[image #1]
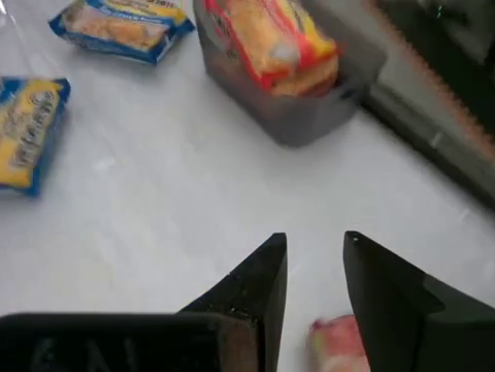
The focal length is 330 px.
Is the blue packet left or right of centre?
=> Left
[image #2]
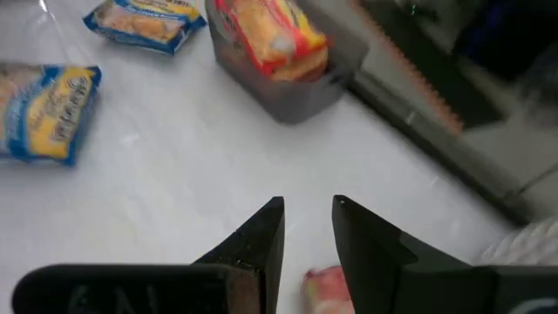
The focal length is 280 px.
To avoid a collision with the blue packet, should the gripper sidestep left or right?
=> Right
